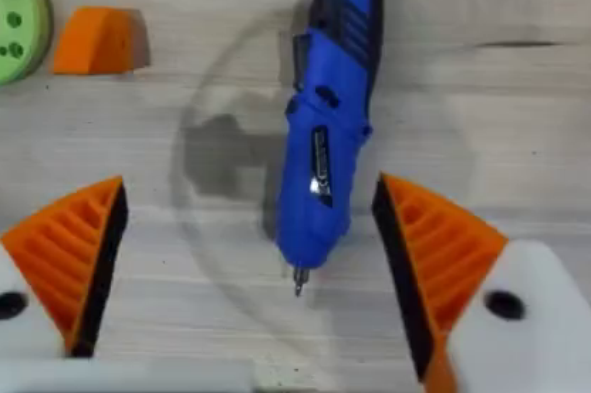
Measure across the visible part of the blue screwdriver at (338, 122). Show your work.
True size ~ 5.2 cm
Edges: (287, 116), (370, 126)
Apparent size = sqrt((370 - 287)**2 + (126 - 116)**2) = 84 px
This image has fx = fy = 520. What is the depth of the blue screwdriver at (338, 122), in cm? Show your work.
Depth = focal length * true size / apparent size = 520 * 5.2 / 84 = 32.2 cm
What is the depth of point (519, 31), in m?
0.340
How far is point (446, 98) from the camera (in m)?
0.351
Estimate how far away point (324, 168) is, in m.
0.319
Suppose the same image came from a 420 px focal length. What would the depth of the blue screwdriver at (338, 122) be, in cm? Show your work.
Depth = focal length * true size / apparent size = 420 * 5.2 / 84 = 26.0 cm
